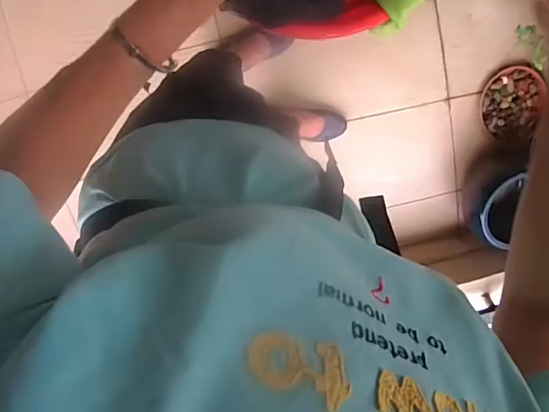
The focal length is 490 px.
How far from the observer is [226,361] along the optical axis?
0.191 meters

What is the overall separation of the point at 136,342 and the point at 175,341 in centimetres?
1.6

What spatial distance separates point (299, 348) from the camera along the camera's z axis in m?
0.213

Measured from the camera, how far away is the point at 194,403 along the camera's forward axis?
172 mm

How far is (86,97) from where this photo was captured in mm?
277

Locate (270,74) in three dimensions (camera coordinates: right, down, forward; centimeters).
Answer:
(-1.0, -36.4, 133.3)

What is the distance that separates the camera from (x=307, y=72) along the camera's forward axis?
51.95 inches

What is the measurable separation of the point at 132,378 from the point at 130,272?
0.051 meters

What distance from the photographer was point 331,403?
19.2cm

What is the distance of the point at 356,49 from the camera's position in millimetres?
1289

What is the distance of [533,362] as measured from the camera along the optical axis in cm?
34.4

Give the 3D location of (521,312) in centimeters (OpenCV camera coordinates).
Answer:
(19.7, 9.0, 35.4)

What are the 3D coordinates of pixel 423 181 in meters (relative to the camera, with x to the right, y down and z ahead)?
(0.459, -0.070, 1.477)

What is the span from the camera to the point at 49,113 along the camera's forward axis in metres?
0.279
